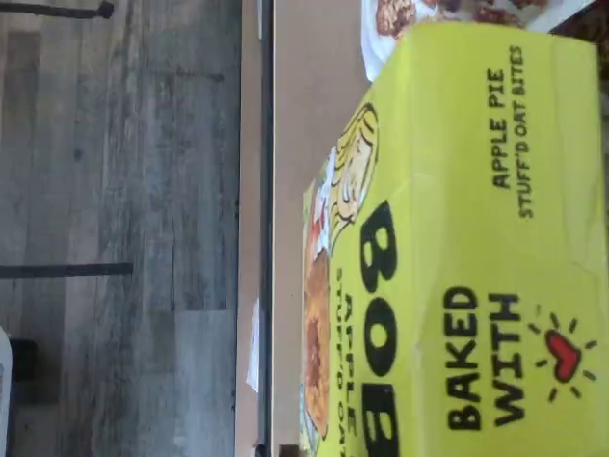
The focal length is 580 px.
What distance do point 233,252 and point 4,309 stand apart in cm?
37.3

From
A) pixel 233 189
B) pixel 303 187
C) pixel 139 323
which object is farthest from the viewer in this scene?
pixel 233 189

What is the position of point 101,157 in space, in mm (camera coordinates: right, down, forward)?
(-349, -122, 1012)

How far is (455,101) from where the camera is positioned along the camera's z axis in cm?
13.1

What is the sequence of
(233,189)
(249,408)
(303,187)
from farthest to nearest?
(233,189)
(249,408)
(303,187)

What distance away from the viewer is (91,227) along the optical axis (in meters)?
0.983

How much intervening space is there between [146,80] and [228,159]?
0.670 feet

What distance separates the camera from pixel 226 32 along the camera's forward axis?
43.34 inches

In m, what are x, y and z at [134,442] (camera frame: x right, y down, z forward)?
(-0.267, 0.335, 0.915)

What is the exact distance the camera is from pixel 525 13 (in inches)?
8.20

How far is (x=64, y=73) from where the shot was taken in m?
1.038

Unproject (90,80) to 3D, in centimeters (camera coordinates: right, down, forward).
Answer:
(-37.8, -26.0, 104.2)

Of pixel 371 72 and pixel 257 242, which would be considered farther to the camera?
pixel 257 242

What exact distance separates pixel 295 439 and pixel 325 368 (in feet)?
0.227

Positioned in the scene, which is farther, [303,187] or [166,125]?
[166,125]

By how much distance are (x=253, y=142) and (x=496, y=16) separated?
783mm

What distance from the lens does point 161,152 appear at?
1.029 meters

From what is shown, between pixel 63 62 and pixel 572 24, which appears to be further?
pixel 63 62

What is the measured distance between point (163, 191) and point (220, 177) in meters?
0.101

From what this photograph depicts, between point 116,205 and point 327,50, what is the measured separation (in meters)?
0.773

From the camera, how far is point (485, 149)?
130 mm

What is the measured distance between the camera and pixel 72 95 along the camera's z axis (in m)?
1.031

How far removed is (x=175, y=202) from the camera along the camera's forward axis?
101.3cm
